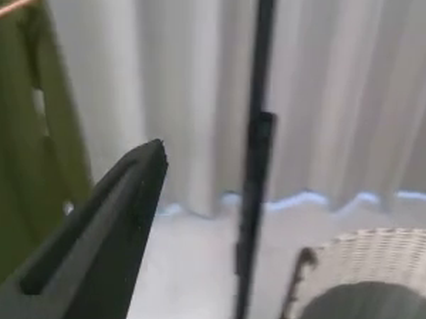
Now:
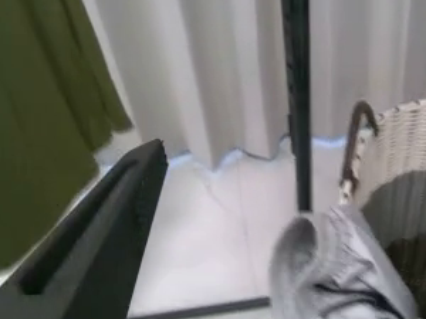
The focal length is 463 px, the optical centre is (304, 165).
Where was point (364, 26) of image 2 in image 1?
[317, 107]
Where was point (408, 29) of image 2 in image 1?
[357, 116]
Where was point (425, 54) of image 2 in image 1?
[370, 138]
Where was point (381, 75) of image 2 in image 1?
[327, 151]
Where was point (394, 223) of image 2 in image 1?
out of view
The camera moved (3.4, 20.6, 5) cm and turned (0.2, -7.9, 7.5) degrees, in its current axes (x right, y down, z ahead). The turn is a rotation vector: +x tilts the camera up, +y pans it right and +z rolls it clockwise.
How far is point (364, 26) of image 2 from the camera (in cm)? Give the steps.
Match in image 1: (317, 107)
Lens distortion: small
Without the rotation = (317, 107) rotated by (-0.2, 7.9, -7.5) degrees = (374, 103)
Shift in y = 103 - 26 = 77 px
Pixels from centre = 103 - 165 = -62 px
Depth = (focal length * move down - pixels from centre * move ahead) / shift = (463 * 20.6 - (-62) * 5) / 77 = (9537.8 - (-310)) / 77 = 9847.8 / 77 = 127.9 cm
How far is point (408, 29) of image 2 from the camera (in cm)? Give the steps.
Match in image 1: (357, 116)
Lens distortion: small
Without the rotation = (357, 116) rotated by (-0.2, 7.9, -7.5) degrees = (416, 106)
Shift in y = 106 - 29 = 77 px
Pixels from centre = 106 - 165 = -59 px
Depth = (focal length * move down - pixels from centre * move ahead) / shift = (463 * 20.6 - (-59) * 5) / 77 = (9537.8 - (-295)) / 77 = 9832.8 / 77 = 127.7 cm
